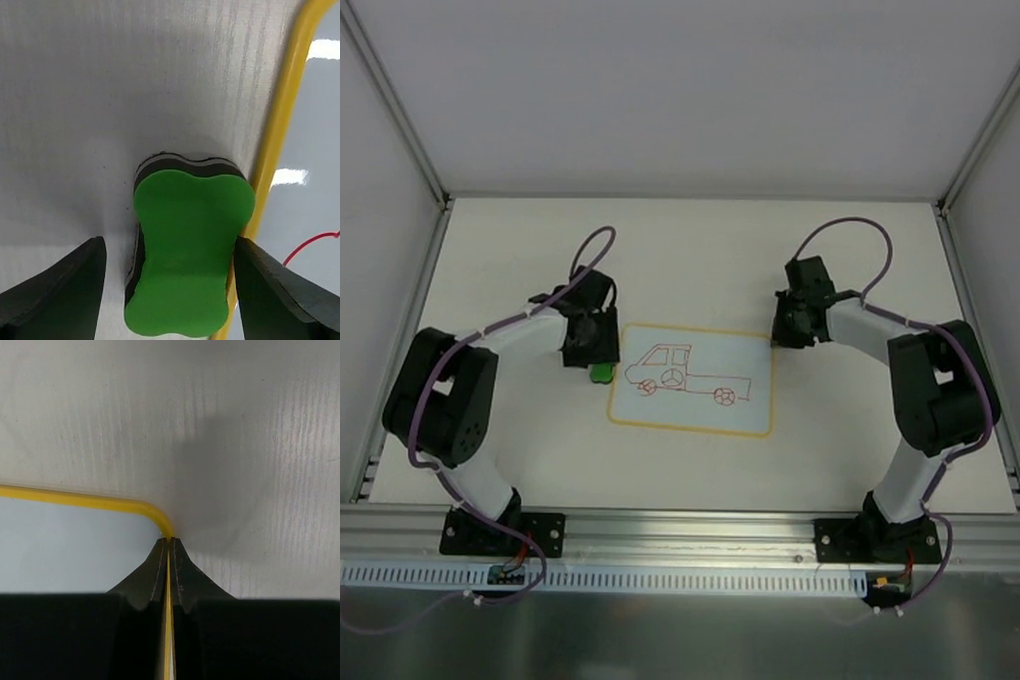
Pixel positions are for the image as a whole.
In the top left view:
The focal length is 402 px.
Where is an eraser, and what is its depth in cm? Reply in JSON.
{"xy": [186, 256], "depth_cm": 14.6}
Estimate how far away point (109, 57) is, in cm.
13.4
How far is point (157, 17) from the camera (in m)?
0.129
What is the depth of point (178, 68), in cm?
13.7
